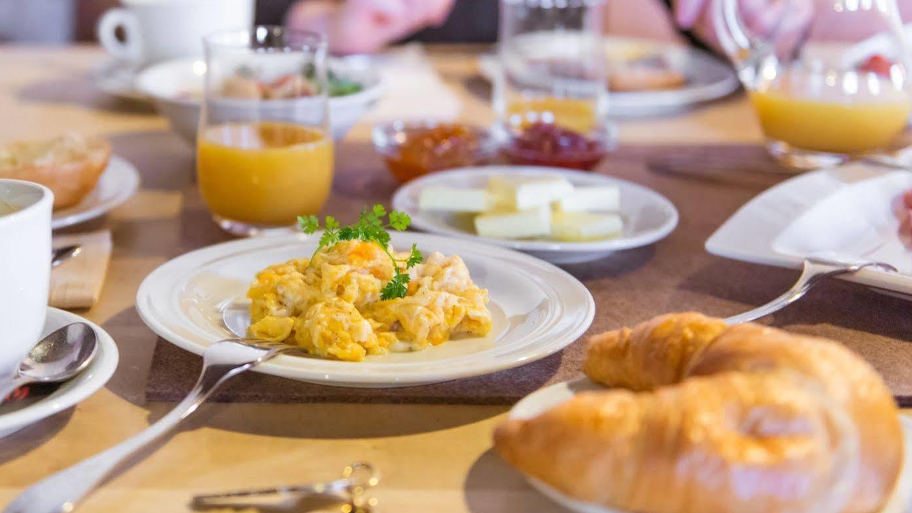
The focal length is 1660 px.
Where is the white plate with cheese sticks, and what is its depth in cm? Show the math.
Position in the image: (539, 211)
Edge pixels: (394, 197), (679, 221)
Apparent size = √((679 − 394)² + (221 − 197)²) = 286 px
True size ≈ 15.3 cm
Distance = focal length × true size / apparent size = 1660 × 15.3 / 286 = 88.8 cm
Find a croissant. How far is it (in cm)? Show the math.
Position in the image: (720, 428)
Edge pixels: (502, 420), (901, 436)
Apparent size = √((901 − 502)² + (436 − 420)²) = 399 px
True size ≈ 13.8 cm
Distance = focal length × true size / apparent size = 1660 × 13.8 / 399 = 57.4 cm
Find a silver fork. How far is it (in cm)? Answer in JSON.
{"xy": [98, 467], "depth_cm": 61.7}
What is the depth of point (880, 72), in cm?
106.4
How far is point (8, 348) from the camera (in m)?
0.663
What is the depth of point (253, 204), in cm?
91.1
